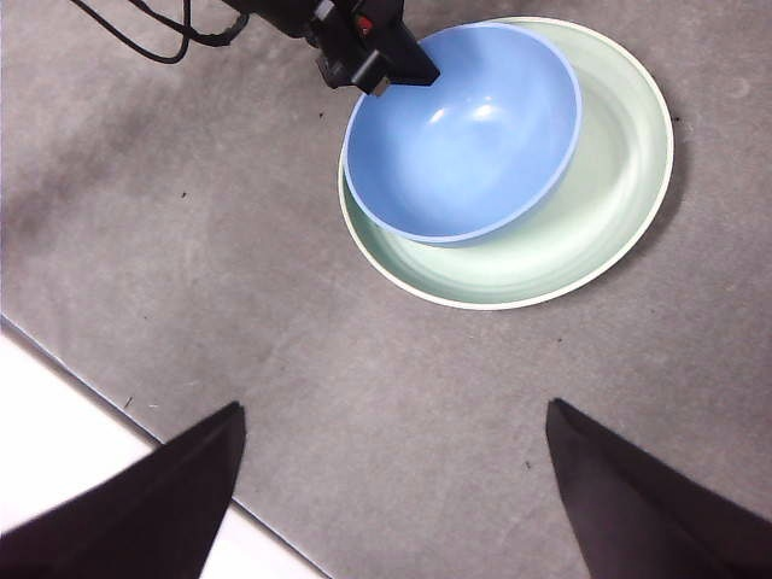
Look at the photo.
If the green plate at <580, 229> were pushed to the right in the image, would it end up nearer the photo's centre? no
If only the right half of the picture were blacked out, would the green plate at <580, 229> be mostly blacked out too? yes
